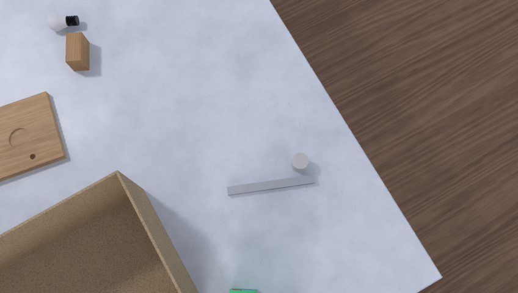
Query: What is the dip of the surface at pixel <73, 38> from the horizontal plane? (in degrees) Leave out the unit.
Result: 0
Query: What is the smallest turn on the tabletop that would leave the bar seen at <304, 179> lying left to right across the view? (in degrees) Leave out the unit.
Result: 8
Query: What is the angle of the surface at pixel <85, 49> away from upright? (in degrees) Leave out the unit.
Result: 0
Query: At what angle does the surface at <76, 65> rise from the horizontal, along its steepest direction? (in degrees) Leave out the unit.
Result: 90
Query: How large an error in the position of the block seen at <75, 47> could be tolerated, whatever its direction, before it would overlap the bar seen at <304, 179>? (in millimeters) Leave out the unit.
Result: 299
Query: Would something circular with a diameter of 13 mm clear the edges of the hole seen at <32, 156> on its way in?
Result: no
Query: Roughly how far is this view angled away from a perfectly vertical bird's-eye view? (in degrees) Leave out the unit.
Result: 15
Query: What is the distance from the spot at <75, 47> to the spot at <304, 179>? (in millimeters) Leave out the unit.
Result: 411
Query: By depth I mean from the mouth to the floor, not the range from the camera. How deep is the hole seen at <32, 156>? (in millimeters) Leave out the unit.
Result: 7
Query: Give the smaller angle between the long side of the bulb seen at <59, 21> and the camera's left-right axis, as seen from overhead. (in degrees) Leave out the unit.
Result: 5
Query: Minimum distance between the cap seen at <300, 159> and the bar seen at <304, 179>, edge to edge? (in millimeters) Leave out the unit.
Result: 8
